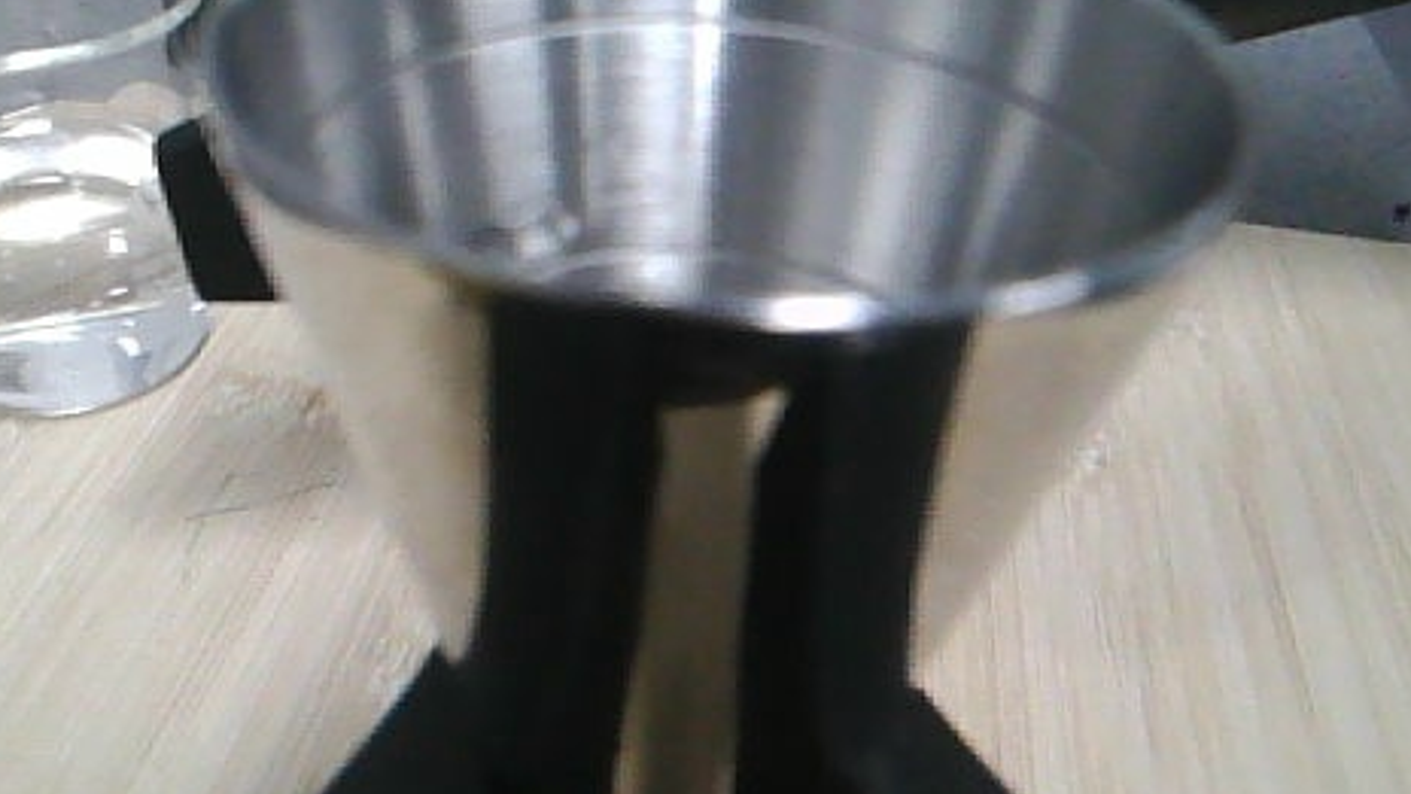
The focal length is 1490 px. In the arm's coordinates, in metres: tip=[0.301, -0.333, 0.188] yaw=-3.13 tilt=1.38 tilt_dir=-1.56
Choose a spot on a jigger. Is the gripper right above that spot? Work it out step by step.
Jigger: at (719, 223)
Going straight down, the gripper lands at: (659, 687)
Offset right in the picture: about 0.002 m
Offset up in the picture: about -0.004 m
Picture right, in the arm's axes = (cos(yaw), sin(yaw)) = (cos(-3.13), sin(-3.13)) = (-1.000, -0.012)
Picture up, in the arm's axes = (-sin(yaw), cos(yaw)) = (0.012, -1.000)
Move = offset right * picture right + offset up * picture up = 0.002 * (-1.000, -0.012) + (-0.004) * (0.012, -1.000) = (-0.002, 0.004) m
New position = tip + move = (0.301, -0.333) + (-0.002, 0.004) = (0.299, -0.329) m
Distance to move = sqrt((-0.002)^2 + 0.004^2) = 0.004 m
Lined up (within 0.02 m)? 0.004 < 0.02, so yes
